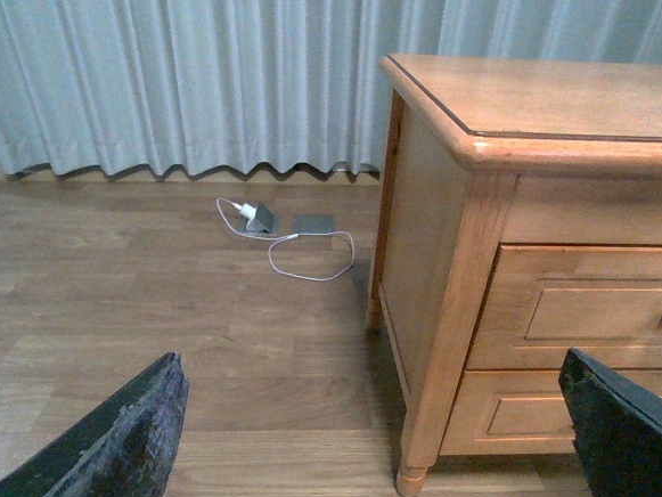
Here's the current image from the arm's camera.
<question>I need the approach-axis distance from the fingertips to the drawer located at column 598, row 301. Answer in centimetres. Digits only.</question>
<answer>28.3</answer>
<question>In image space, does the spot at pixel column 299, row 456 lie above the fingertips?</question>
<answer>no</answer>
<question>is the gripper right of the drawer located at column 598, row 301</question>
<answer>no</answer>
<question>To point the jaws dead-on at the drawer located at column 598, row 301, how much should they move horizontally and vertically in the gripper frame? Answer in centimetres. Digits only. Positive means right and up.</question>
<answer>(25.3, -16.2)</answer>
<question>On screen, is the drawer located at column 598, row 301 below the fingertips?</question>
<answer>no</answer>
